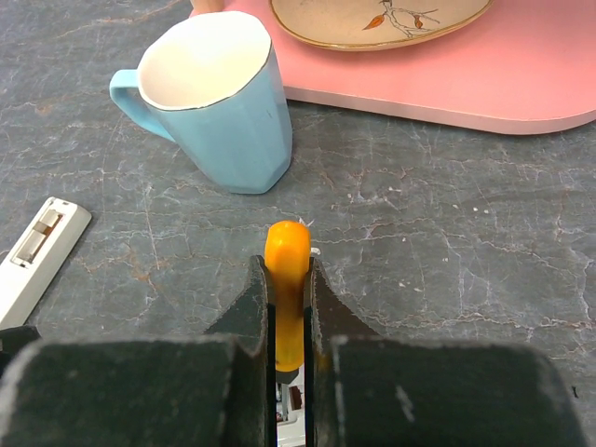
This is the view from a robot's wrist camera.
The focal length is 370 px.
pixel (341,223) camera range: 27.0 cm.
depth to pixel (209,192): 30.5 cm.
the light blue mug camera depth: 19.1 cm.
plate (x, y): (372,19)
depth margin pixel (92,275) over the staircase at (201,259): Not visible.
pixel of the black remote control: Black remote control not visible.
